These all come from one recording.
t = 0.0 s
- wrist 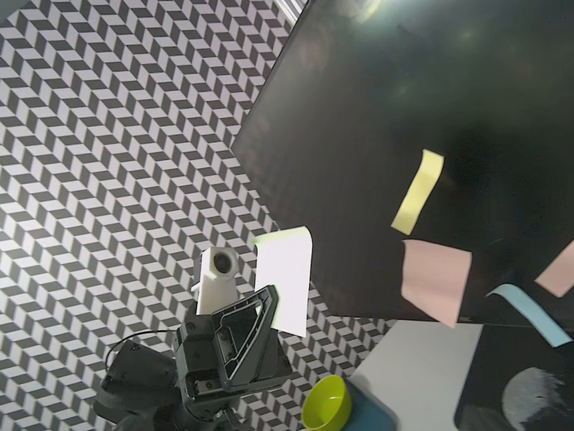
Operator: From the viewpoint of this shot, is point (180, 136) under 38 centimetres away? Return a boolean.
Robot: false
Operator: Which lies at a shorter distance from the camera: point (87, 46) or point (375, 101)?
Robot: point (375, 101)
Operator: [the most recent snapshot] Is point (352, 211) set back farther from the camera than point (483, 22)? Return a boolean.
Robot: true
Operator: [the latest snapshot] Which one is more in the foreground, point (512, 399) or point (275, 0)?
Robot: point (512, 399)
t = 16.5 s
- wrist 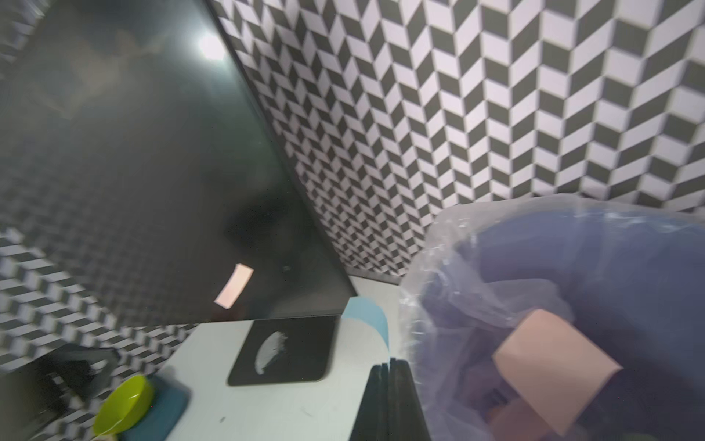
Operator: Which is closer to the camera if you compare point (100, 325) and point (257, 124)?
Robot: point (257, 124)
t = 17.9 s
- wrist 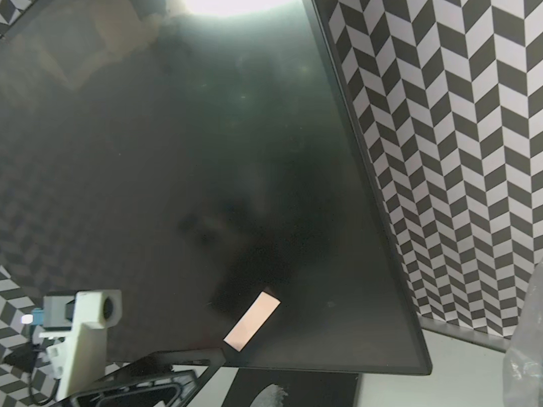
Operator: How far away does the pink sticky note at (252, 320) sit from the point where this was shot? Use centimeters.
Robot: 33.6
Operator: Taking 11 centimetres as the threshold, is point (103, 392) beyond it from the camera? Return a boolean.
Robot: true
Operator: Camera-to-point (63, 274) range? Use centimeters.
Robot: 49.7
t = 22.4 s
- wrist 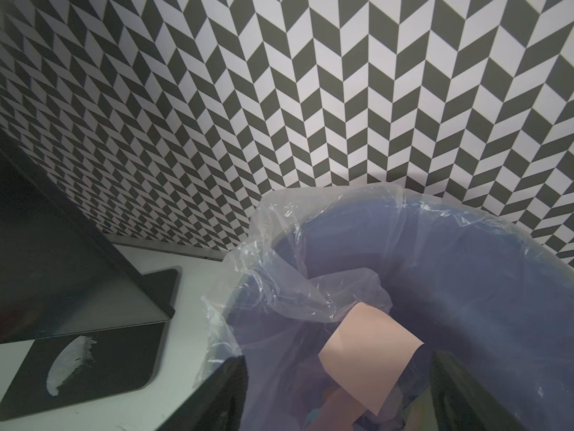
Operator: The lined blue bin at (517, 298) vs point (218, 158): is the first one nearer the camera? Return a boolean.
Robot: true
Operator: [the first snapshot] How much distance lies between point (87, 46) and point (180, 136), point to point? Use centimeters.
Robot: 21.4
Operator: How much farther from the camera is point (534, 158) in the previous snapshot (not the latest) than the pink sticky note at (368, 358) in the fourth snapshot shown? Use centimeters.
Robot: 9.1
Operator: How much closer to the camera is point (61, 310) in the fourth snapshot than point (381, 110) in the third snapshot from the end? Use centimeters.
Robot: 9.3
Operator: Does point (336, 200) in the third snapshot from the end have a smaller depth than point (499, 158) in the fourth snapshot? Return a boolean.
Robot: false
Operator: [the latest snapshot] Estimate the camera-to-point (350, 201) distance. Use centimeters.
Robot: 21.1
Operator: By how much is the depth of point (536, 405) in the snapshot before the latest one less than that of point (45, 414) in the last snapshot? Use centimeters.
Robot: 28.5
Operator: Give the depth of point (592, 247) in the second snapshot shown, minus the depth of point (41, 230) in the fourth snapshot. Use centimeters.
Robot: 4.0
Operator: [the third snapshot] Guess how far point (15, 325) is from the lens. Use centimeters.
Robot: 69.0
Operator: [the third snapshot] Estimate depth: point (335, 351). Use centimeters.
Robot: 30.0
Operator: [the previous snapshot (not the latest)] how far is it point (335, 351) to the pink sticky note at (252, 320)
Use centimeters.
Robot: 8.7
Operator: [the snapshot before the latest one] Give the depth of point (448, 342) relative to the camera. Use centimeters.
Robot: 47.7
